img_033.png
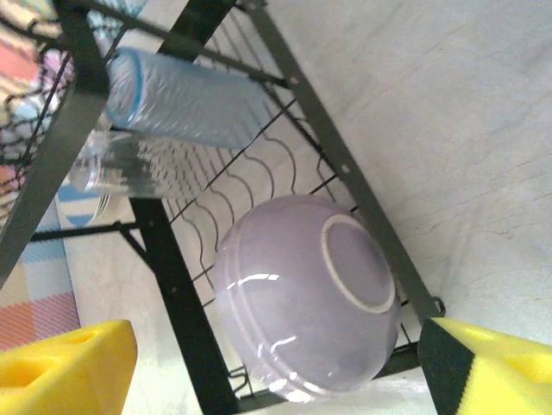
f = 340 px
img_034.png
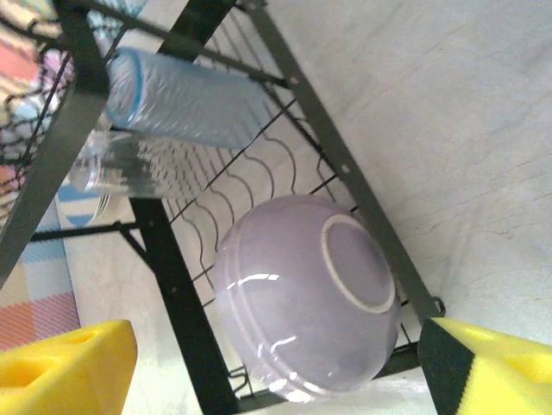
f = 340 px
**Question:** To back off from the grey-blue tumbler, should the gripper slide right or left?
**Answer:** right

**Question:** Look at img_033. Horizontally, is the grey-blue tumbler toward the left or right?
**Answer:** left

